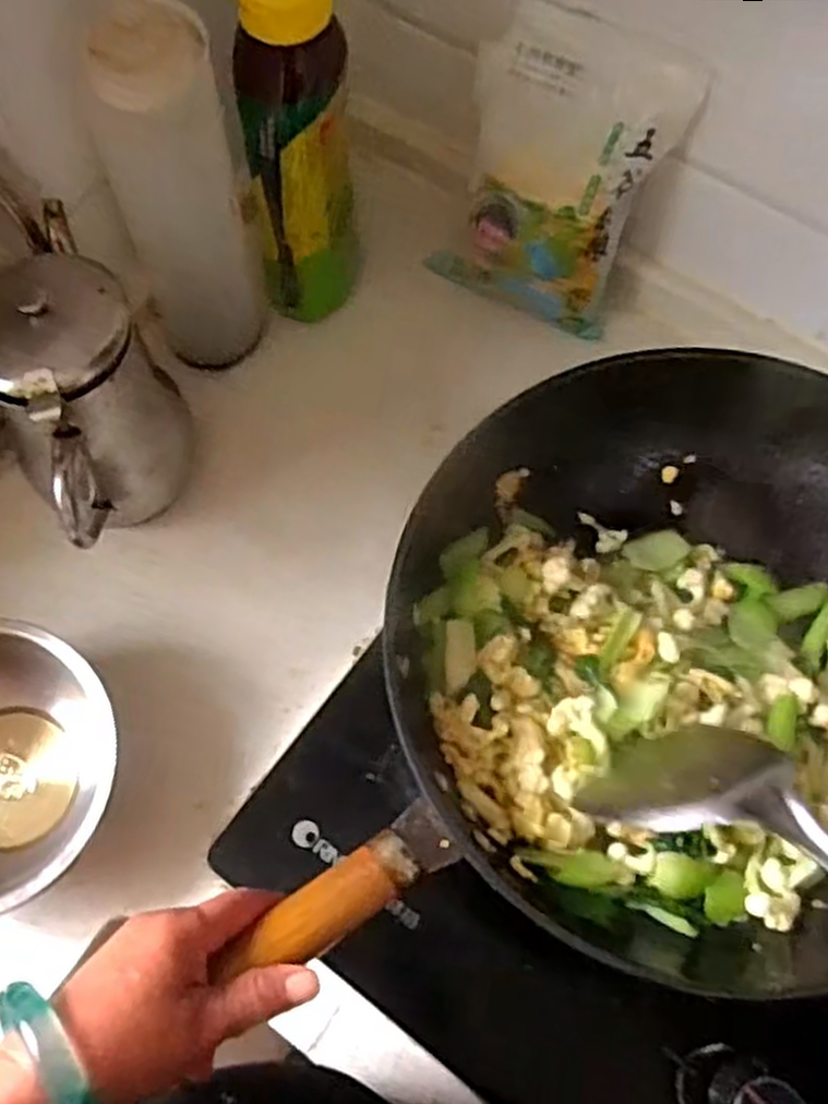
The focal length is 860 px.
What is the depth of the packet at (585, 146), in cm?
60.7
